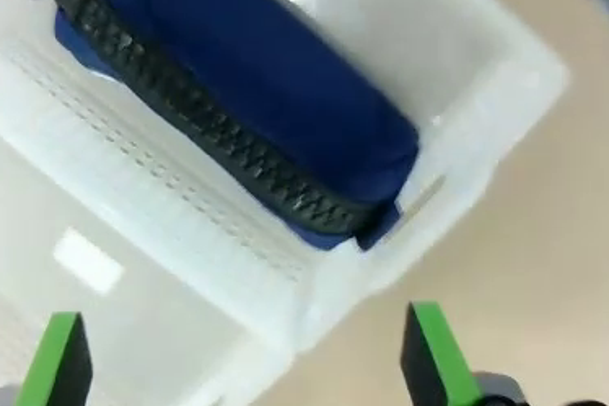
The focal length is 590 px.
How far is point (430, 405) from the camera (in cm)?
10.8
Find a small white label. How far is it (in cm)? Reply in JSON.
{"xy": [77, 255], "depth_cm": 43.5}
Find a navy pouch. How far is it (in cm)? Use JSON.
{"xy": [160, 12], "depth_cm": 27.3}
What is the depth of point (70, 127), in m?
0.352
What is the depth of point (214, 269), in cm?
33.6
